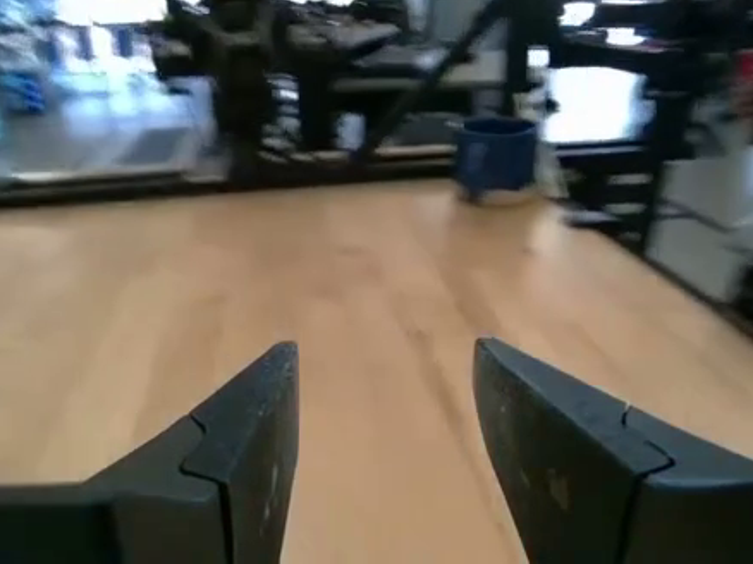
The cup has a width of 8.7 cm.
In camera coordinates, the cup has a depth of 61.2 cm.
